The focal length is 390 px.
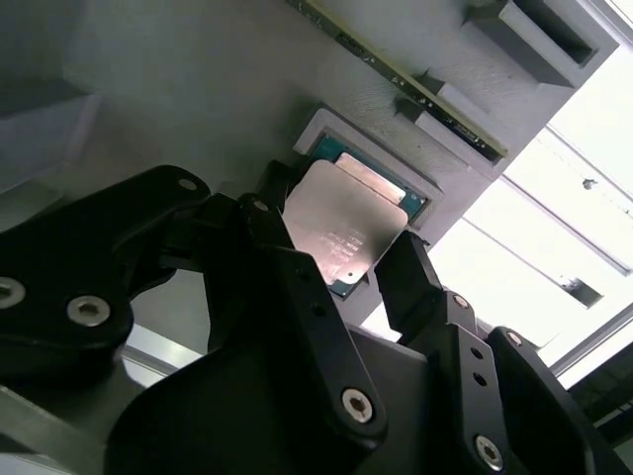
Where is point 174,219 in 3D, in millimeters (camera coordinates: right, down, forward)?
(-36, -4, 100)

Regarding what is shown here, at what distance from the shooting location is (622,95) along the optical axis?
0.485 feet

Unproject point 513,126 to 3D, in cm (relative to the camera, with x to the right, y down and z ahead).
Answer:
(7.4, -4.1, 14.5)

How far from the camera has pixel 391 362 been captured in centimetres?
8.4

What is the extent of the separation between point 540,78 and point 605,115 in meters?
0.041

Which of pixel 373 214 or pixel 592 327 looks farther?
pixel 592 327

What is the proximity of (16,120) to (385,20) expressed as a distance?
0.378 feet

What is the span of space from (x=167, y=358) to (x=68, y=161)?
11.0 centimetres

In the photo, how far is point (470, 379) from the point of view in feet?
0.261

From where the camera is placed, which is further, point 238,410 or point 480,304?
point 480,304

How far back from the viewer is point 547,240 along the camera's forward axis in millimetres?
176

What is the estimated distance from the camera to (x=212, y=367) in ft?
0.225

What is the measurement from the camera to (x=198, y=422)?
59mm

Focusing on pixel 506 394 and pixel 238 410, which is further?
pixel 506 394

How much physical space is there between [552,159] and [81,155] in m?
0.188

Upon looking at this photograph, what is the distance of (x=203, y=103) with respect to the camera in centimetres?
14.2

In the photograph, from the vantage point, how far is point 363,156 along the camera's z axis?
0.140 m
